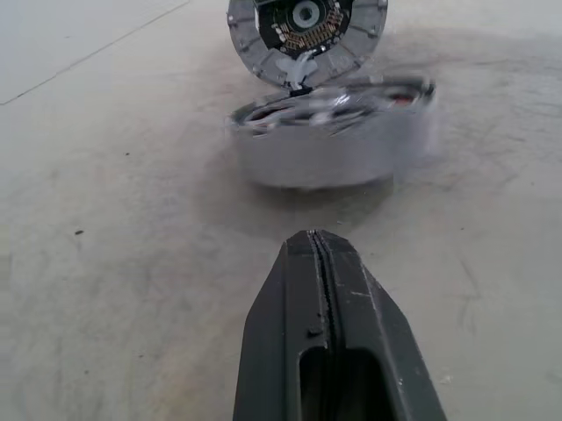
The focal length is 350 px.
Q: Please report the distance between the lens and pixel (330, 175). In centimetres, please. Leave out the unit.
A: 13
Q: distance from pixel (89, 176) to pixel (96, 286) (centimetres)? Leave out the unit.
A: 7
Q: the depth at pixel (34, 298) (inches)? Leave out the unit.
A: 5
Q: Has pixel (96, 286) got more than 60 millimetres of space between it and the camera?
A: Yes
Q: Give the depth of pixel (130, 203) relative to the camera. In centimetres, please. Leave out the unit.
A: 16
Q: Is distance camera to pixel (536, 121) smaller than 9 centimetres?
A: No
